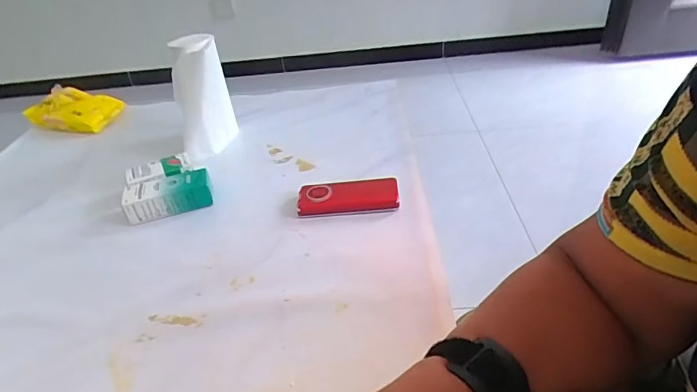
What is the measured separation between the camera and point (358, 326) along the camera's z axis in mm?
412

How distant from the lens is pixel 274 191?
569 mm

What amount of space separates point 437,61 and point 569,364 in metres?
1.101

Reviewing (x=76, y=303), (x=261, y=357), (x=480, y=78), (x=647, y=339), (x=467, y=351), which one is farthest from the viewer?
(x=480, y=78)

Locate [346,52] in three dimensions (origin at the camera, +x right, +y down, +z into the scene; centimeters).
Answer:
(-0.6, -37.8, 120.7)

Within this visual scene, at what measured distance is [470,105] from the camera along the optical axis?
1.216 meters

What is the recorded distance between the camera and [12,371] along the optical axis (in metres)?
0.403

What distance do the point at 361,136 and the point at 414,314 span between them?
0.327 metres

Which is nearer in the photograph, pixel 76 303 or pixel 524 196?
pixel 76 303

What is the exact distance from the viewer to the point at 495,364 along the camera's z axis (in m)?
0.273

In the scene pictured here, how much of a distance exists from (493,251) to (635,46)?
0.999 m

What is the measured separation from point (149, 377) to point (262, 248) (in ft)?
0.544

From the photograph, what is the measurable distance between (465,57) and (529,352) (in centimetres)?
109.1

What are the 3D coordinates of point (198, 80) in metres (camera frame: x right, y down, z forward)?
(-0.198, -0.153, 0.605)

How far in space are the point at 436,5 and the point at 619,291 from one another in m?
0.872

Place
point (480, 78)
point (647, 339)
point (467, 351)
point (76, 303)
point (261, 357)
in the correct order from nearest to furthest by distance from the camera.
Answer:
point (467, 351) → point (647, 339) → point (261, 357) → point (76, 303) → point (480, 78)

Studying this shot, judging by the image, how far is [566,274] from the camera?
0.317m

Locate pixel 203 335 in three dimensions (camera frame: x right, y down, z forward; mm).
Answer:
(-131, 126, 412)

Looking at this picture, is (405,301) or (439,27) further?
(439,27)

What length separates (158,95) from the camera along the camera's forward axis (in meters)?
1.392

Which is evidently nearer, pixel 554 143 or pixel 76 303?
pixel 76 303

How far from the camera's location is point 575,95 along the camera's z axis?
1247mm

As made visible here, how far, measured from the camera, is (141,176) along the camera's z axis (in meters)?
0.576
